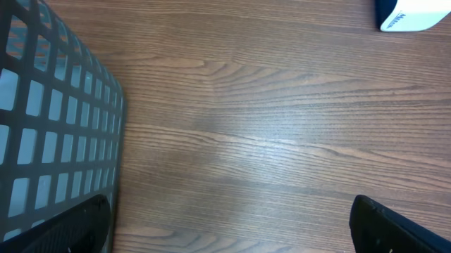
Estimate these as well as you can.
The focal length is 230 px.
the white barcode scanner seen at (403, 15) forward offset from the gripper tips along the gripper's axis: 32cm
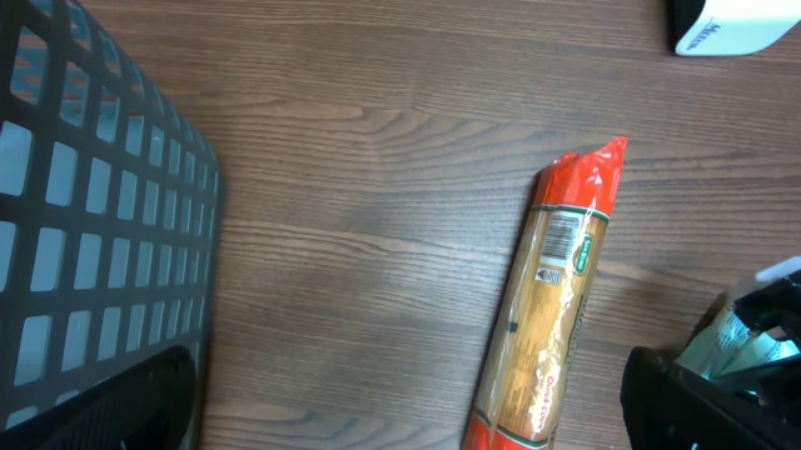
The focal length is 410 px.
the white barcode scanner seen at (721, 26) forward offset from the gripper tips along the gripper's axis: 32cm
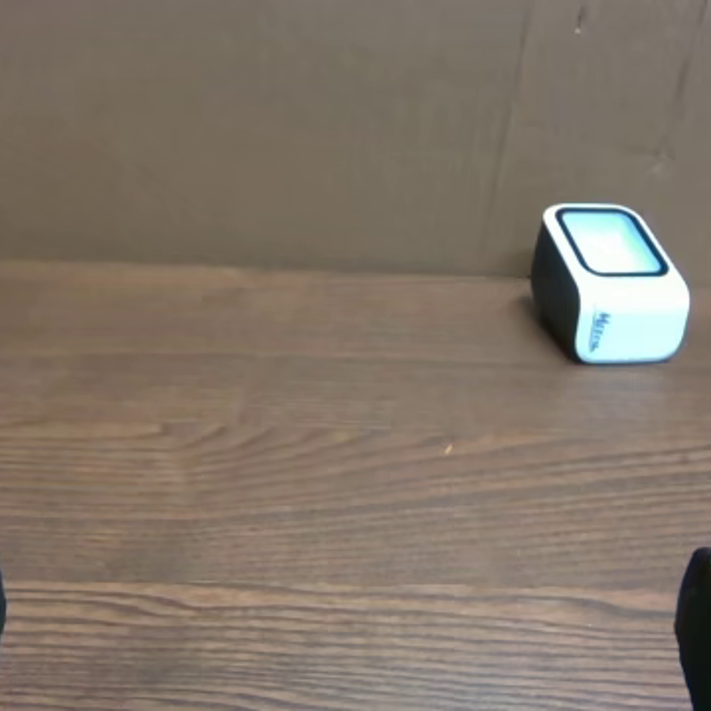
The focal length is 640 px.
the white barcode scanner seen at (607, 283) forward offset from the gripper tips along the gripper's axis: 38cm
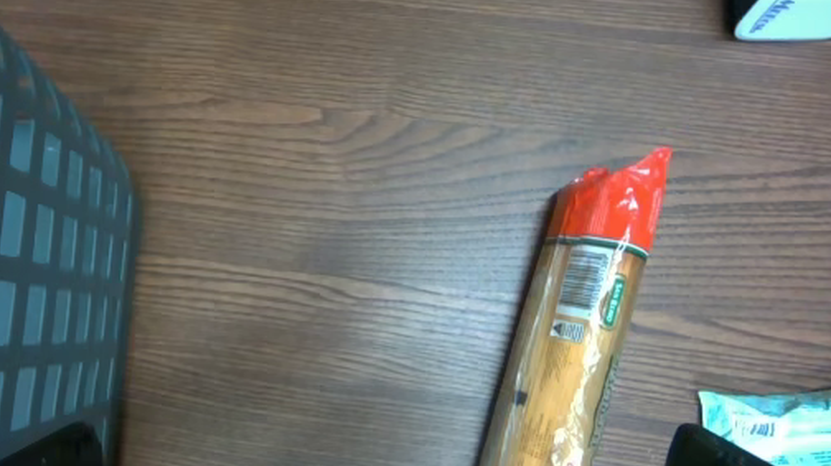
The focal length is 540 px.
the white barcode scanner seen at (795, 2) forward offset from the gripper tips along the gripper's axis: 32cm
